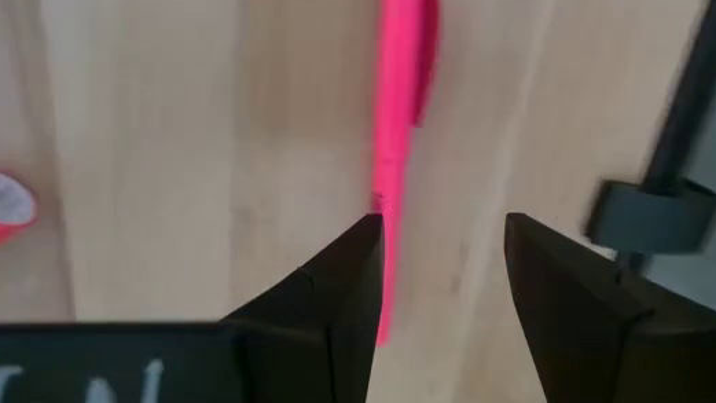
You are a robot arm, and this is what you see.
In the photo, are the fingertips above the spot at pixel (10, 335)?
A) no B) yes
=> B) yes
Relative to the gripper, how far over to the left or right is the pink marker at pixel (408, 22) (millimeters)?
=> Left 10 millimeters.
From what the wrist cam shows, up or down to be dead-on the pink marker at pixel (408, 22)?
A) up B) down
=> A) up
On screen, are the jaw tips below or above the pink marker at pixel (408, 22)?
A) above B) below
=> B) below
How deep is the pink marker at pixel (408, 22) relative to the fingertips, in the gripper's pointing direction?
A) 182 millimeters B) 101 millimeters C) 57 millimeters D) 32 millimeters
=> D) 32 millimeters
